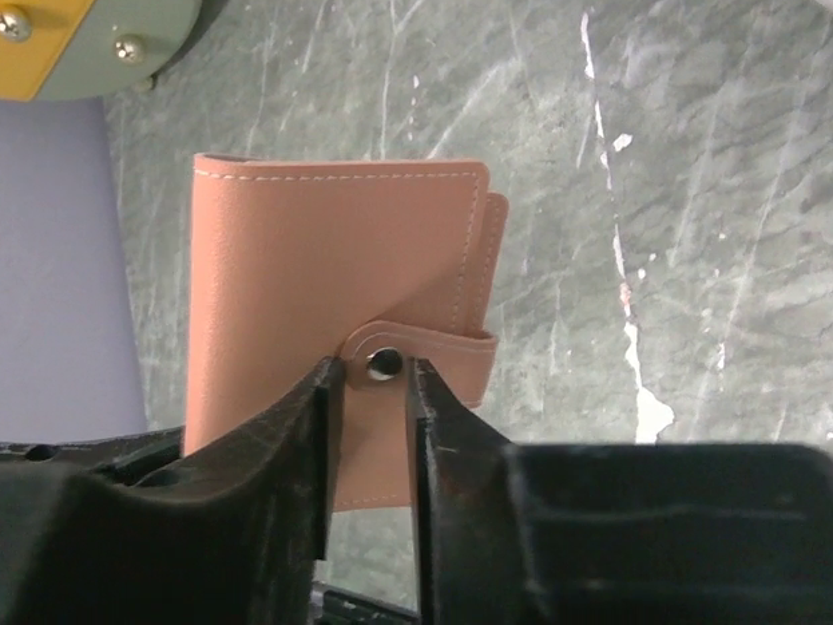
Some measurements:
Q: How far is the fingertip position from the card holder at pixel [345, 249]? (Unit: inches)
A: around 1.3 inches
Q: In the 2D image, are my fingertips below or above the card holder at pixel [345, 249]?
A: below
